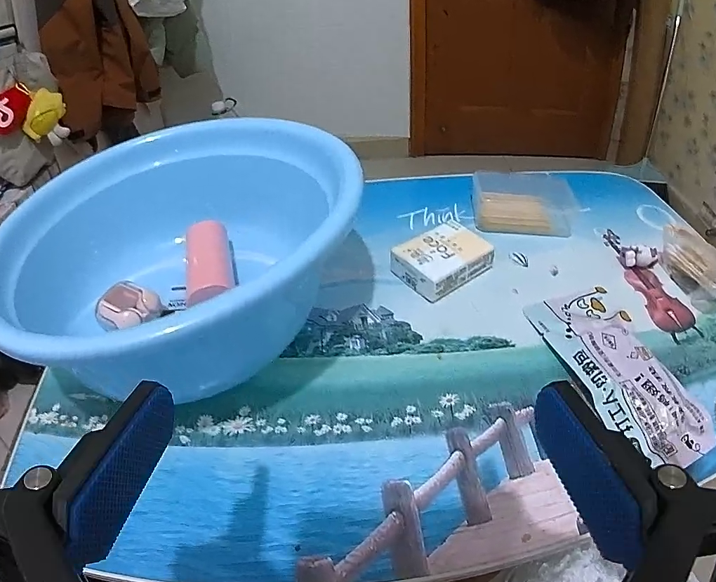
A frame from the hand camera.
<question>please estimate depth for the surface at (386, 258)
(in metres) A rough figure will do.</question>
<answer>0.33 metres</answer>
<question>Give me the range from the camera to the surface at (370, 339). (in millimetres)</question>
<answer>271 millimetres</answer>
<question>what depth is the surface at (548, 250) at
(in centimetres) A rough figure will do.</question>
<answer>33 centimetres</answer>
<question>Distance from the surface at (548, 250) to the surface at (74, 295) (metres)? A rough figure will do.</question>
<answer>0.38 metres</answer>
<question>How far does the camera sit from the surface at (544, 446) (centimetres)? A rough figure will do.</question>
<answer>10 centimetres</answer>
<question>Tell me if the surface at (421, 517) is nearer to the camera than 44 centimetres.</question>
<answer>yep</answer>
